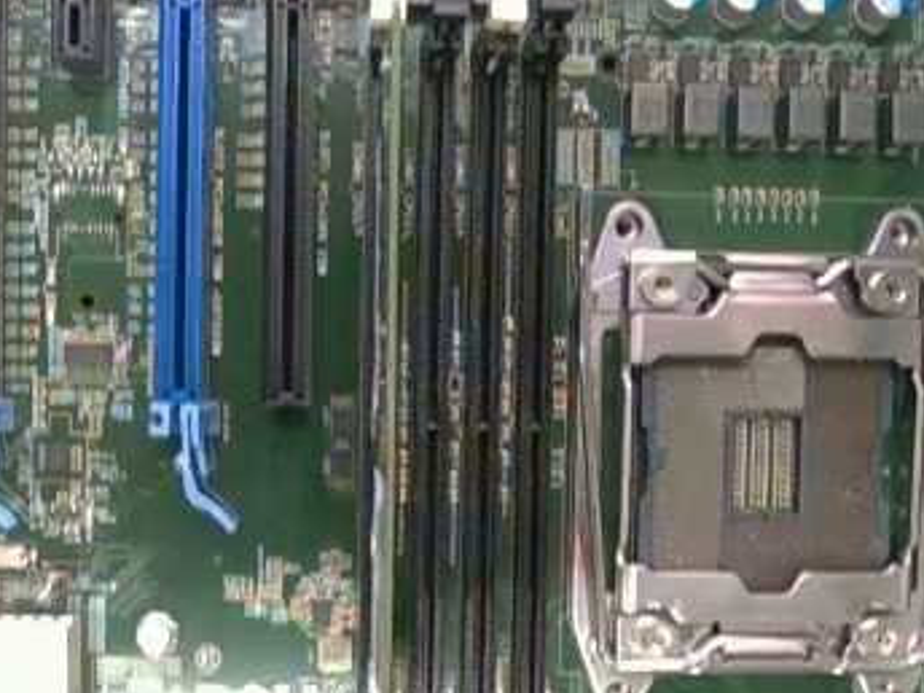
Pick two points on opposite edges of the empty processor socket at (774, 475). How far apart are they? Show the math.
Actual span: about 8.5 cm
Edges: (769, 674), (781, 253)
Span in the image = sqrt((781 - 769)^2 + (674 - 253)^2) = 421 px
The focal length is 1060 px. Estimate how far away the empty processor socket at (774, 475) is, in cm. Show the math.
Depth = focal length * actual span / span in the image = 1060 * 8.5 / 421 = 21.4 cm
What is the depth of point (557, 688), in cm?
21.5
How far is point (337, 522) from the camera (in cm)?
21.3
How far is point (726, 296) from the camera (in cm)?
20.7
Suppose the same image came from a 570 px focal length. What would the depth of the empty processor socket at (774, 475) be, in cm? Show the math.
Depth = focal length * actual span / span in the image = 570 * 8.5 / 421 = 11.5 cm
